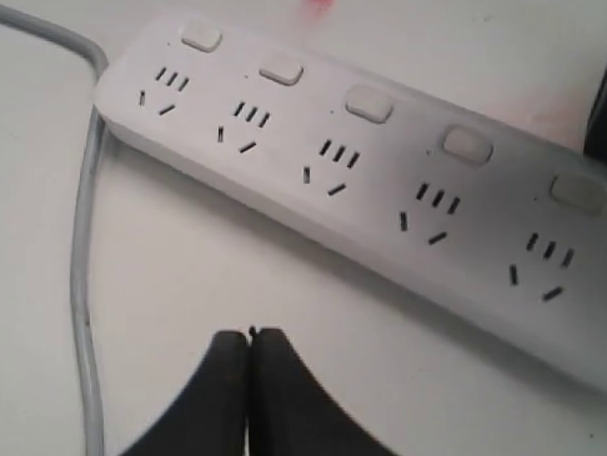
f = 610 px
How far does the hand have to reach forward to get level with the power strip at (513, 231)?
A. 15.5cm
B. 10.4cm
B. 10.4cm
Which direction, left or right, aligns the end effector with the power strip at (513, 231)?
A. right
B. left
A. right
